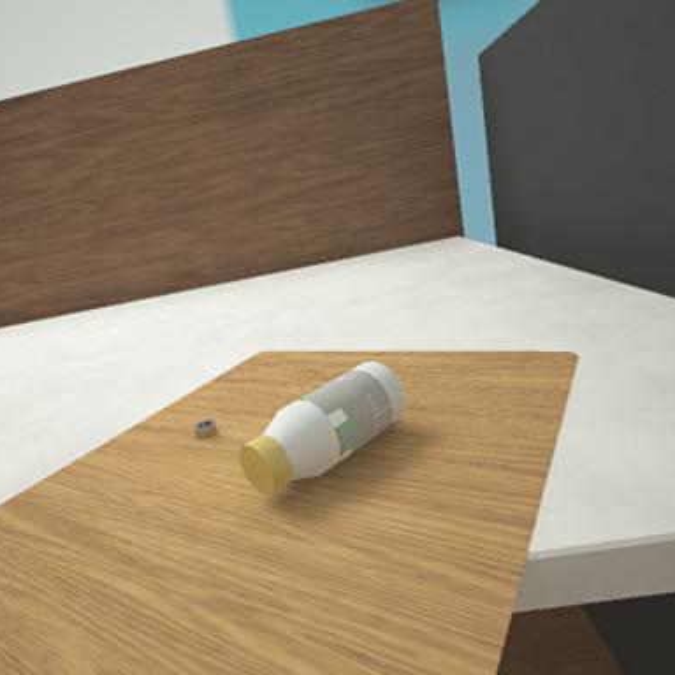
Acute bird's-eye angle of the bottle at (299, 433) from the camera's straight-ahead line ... 46°
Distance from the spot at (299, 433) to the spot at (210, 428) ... 12.2 centimetres
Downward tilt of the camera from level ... 16°
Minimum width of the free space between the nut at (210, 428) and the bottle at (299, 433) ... 8.4 centimetres
